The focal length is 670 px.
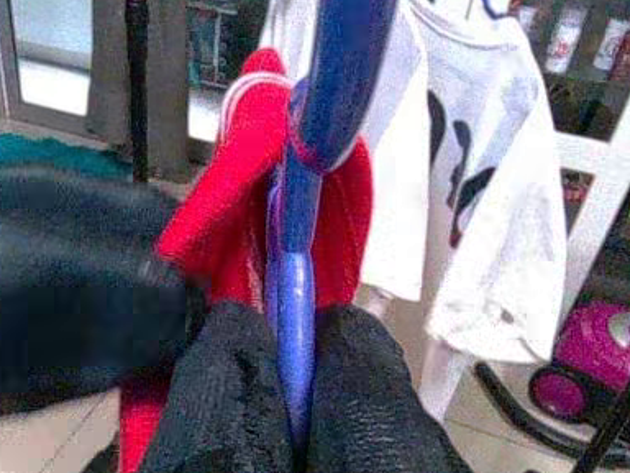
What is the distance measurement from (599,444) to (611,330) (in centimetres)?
35.6

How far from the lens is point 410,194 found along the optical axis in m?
0.62

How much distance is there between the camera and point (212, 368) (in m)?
0.07

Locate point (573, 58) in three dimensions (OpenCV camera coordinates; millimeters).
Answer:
(406, -281, 1130)

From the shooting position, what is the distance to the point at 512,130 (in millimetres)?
597

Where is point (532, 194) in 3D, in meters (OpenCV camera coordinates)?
(0.184, -0.035, 0.600)

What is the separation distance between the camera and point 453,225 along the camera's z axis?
26.16 inches

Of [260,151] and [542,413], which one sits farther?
[542,413]

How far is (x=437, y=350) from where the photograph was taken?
68.8 centimetres

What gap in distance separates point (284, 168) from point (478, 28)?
56.0 centimetres

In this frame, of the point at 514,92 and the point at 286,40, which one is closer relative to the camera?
the point at 514,92

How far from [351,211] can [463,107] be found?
1.731ft

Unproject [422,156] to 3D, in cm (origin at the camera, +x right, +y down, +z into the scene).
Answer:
(9.2, -6.9, 60.7)

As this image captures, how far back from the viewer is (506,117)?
1.967 ft

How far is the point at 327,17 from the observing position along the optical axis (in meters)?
0.06

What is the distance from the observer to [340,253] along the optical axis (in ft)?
0.43

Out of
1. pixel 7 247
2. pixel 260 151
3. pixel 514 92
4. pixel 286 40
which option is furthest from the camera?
pixel 286 40

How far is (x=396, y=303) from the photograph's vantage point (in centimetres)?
71.1

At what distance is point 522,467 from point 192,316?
1142mm

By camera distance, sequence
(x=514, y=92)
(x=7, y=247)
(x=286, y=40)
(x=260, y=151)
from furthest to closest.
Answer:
(x=286, y=40), (x=514, y=92), (x=260, y=151), (x=7, y=247)

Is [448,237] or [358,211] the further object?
[448,237]

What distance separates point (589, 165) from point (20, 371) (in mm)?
1146
